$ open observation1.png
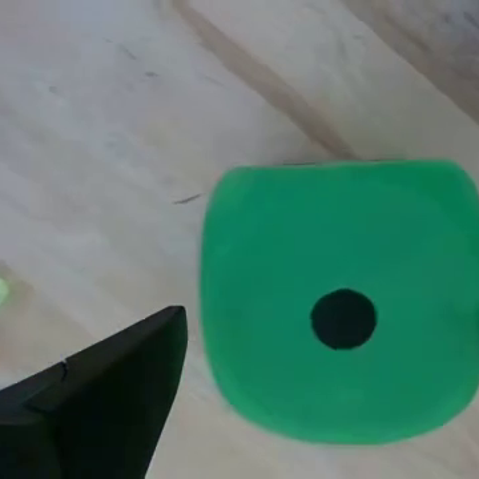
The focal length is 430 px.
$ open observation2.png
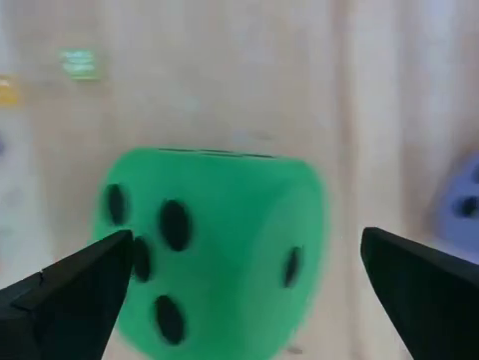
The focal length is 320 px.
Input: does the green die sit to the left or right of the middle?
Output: left
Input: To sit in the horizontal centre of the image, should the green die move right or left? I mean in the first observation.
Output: left
